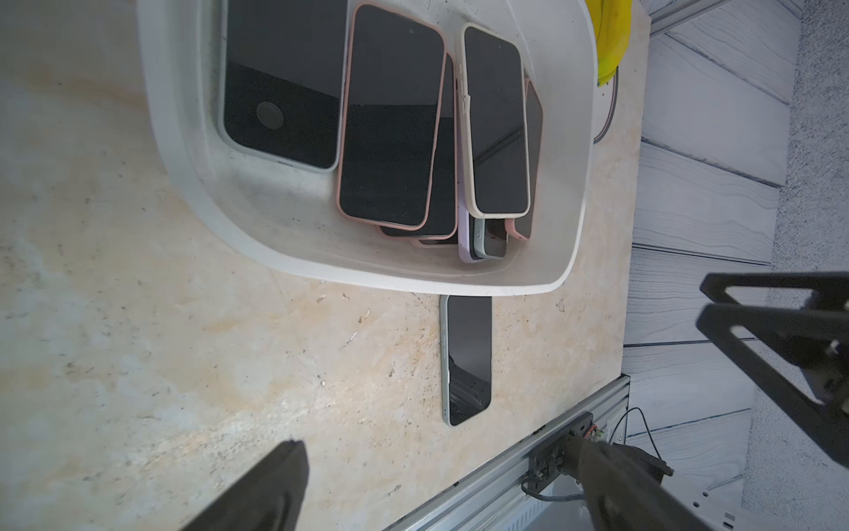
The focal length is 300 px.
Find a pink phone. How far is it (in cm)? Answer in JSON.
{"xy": [387, 151], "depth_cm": 23.5}
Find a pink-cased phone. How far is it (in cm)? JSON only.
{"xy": [361, 220], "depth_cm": 23.6}
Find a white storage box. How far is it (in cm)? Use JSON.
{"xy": [263, 203], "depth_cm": 20.4}
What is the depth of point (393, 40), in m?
0.23
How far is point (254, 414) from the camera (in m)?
0.21
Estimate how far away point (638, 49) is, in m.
0.57
